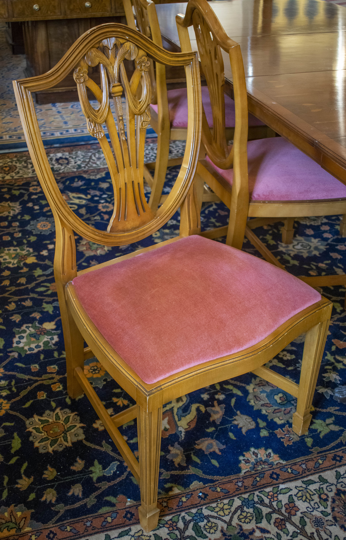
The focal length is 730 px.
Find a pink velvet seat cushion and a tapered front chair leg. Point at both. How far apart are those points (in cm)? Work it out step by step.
Pink velvet seat cushion: pixel (187, 304), depth ≈ 154.5 cm
Tapered front chair leg: pixel (149, 464), depth ≈ 150.4 cm
Offset in the image plane ≈ 33.7 cm
Depth offset = 154.5 − 150.4 = 4.1 cm
Straight-line distance = √(offset in the image plane² + depth offset²) = √(33.7² + 4.1²) = 33.9 cm
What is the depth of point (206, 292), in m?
1.574
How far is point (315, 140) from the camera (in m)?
1.599
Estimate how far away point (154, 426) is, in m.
1.468
